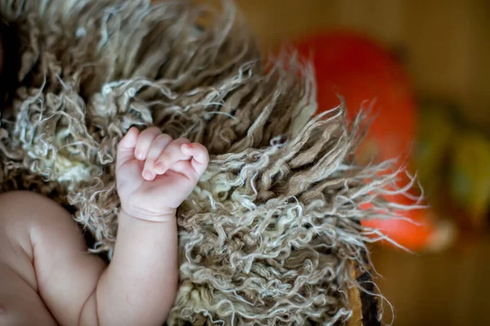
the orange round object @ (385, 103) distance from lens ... 720 mm
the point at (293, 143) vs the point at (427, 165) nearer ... the point at (293, 143)
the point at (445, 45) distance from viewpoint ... 923 mm
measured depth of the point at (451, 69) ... 918 mm
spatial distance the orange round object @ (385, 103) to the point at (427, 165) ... 148 mm
